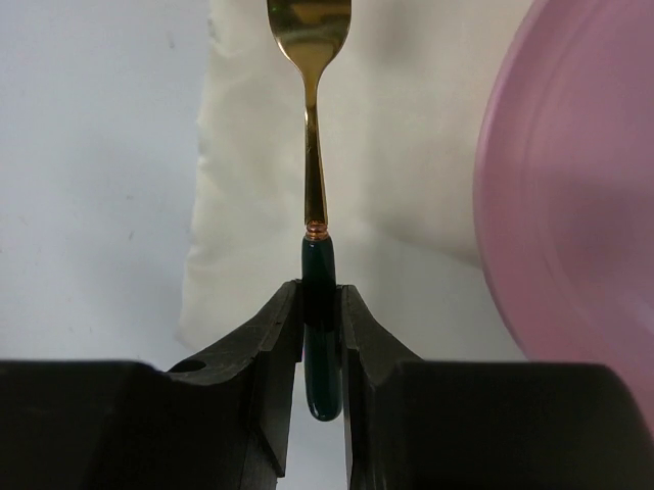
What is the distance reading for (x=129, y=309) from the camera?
0.279 meters

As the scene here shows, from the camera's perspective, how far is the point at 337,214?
0.592 ft

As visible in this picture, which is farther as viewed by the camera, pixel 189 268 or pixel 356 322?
pixel 189 268

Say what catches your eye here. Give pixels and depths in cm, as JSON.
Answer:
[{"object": "gold fork", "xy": [315, 163], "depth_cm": 12.8}, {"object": "plate", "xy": [572, 204], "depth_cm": 14.0}]

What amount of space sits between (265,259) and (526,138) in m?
0.129

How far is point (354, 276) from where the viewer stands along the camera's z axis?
7.33 inches

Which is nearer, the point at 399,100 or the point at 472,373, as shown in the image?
the point at 472,373

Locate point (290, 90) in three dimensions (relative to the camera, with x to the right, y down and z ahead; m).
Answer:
(-0.020, -0.066, 0.173)

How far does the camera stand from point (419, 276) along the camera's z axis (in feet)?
0.567

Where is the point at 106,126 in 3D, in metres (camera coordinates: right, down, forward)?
(-0.134, -0.068, 0.232)

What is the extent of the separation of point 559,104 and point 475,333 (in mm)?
93

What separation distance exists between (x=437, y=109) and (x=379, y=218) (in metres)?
0.050

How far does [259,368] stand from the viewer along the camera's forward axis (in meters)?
0.076

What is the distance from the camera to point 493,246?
0.506 ft

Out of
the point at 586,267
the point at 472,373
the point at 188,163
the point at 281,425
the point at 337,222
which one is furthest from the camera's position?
the point at 188,163

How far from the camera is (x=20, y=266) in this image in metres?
0.325

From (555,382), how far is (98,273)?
1.018 ft

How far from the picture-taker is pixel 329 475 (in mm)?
245
